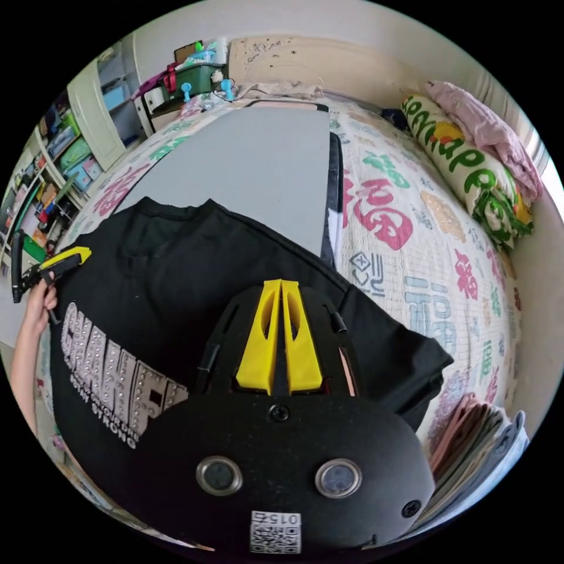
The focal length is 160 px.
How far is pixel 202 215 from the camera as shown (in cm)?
25.0

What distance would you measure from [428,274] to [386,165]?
1.334ft

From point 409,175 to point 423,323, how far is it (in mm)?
527

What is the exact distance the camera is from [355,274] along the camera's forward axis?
248mm

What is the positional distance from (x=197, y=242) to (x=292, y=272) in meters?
0.154

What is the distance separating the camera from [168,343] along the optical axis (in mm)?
182

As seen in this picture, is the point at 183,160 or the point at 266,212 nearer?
the point at 266,212

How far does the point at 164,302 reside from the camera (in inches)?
7.87

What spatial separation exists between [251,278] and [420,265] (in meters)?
0.334

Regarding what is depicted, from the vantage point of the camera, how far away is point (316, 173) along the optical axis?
0.321 metres

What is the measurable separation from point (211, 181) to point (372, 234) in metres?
0.353

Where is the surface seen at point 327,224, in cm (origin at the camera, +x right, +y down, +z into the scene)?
(7.8, -10.6, 26.8)

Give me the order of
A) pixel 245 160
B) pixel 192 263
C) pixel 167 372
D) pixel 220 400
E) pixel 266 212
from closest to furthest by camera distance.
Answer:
pixel 220 400, pixel 167 372, pixel 192 263, pixel 266 212, pixel 245 160

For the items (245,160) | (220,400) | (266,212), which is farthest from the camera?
(245,160)

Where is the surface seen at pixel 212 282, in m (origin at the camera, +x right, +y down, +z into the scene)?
(-0.095, -0.004, 0.211)

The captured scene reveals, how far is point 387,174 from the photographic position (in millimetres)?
375

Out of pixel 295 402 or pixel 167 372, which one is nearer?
pixel 295 402

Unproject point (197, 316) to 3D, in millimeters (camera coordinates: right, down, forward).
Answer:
(-111, 40, 197)

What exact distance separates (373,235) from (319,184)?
0.155 m

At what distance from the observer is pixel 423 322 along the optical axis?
0.230 m

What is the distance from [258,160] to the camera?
33.5 centimetres

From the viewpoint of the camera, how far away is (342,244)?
263 millimetres

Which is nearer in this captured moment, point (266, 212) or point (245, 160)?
point (266, 212)
